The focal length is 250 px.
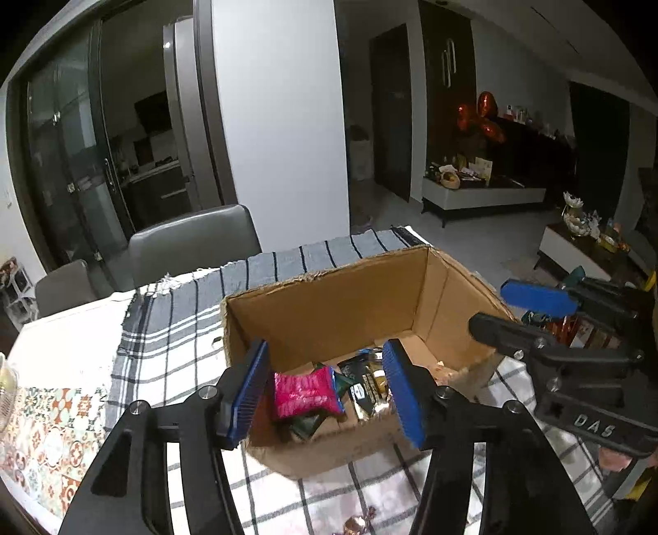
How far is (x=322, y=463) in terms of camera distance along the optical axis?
0.562 feet

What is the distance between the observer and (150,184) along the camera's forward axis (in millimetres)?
2429

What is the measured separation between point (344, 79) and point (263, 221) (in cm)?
282.1

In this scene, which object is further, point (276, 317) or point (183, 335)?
point (183, 335)

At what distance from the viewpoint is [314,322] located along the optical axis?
0.894 feet

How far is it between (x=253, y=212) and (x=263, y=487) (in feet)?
4.104

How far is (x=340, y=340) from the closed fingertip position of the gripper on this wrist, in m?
0.183

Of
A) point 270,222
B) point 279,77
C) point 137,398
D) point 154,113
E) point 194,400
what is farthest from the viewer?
point 154,113

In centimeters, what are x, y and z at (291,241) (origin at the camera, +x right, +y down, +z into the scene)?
(-19.9, -22.1, 142.8)

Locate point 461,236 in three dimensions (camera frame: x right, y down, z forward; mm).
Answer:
(1196, -385, 1985)

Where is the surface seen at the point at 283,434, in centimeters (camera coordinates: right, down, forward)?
(-4.8, 17.4, 24.4)

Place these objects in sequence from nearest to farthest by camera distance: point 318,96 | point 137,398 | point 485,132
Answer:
point 137,398 < point 318,96 < point 485,132

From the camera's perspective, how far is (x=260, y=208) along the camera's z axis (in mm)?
1263

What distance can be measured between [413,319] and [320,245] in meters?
0.307

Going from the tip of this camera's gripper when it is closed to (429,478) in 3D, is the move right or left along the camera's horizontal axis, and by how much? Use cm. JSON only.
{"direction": "right", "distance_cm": 2.8}

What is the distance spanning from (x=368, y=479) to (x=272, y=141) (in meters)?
1.267

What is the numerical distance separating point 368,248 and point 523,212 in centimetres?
316.0

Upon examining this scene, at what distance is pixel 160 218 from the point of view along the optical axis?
106.13 inches

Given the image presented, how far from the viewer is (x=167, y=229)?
544 mm

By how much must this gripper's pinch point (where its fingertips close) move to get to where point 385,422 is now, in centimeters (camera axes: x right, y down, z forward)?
(3.8, 5.6, 1.0)

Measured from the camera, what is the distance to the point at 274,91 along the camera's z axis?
0.916 metres

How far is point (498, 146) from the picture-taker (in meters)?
1.978

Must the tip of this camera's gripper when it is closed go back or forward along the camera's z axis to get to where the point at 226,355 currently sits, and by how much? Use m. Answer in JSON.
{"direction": "forward", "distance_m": 0.037}

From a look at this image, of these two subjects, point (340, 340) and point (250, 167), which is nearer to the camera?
point (340, 340)

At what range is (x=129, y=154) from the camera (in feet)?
7.811

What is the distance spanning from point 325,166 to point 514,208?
103.60 inches

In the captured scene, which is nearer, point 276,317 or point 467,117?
point 276,317
